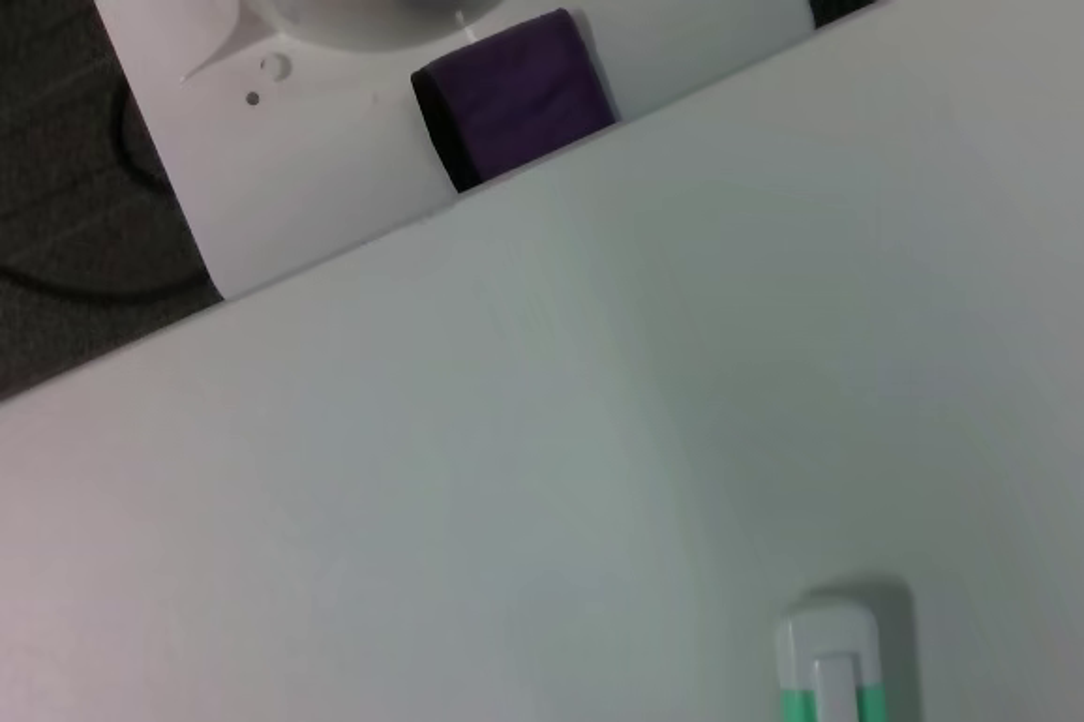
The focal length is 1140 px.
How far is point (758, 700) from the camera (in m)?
0.193
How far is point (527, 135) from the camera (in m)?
0.714
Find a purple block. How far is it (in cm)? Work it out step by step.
Position in the image: (516, 94)
Edge pixels: (431, 133), (592, 63)
Span in pixels = sqrt((592 - 431)**2 + (133 - 63)**2) = 176 px
True span ~ 11.1 cm
Depth = focal length * true span / span in pixels = 1140 * 11.1 / 176 = 71.9 cm
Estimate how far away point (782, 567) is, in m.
0.192
